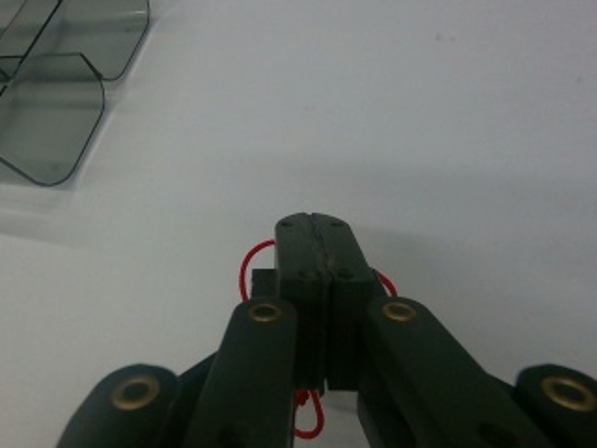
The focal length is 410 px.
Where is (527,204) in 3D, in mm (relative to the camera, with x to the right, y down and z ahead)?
(71, -6, 130)

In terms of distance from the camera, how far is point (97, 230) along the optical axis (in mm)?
161

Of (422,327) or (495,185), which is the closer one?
(422,327)

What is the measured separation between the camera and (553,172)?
5.23 inches

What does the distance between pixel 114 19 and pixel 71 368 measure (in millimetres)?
189

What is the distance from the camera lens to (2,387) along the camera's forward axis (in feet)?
0.46

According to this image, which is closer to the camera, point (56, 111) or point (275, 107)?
point (275, 107)

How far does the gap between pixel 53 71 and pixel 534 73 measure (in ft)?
0.69

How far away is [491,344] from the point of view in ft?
0.38

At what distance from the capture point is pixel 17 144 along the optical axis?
0.19 metres

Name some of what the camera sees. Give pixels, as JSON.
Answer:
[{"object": "thin red wire", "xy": [243, 271]}]

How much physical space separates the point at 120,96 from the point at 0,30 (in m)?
0.13

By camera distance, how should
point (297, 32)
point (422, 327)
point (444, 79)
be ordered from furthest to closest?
1. point (297, 32)
2. point (444, 79)
3. point (422, 327)

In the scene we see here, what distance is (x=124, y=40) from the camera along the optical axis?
0.21m

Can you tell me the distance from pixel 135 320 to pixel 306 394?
69 millimetres

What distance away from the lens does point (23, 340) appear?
0.15 meters

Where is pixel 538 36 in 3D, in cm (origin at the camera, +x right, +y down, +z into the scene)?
(9.0, -7.1, 15.7)

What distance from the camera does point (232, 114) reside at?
0.569ft
